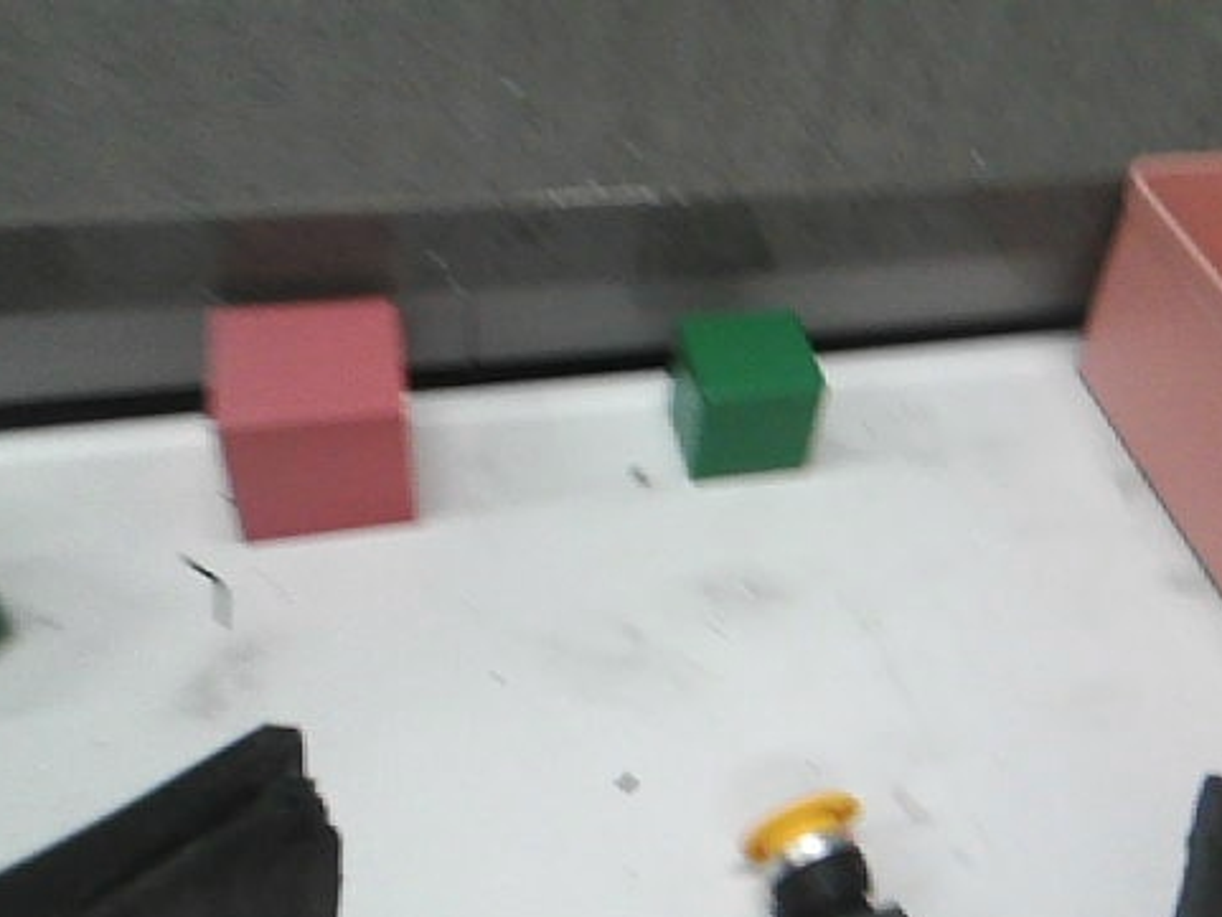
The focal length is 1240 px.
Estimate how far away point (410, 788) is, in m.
0.390
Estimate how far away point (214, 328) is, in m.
0.427
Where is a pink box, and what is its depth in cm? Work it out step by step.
Position in the image: (308, 379)
Edge pixels: (300, 304), (318, 532)
Span in the image = sqrt((318 - 300)^2 + (532 - 304)^2) = 229 px
Actual span: about 8.0 cm
Depth = focal length * actual span / span in the image = 1240 * 8.0 / 229 = 43.3 cm
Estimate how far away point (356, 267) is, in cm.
44.7
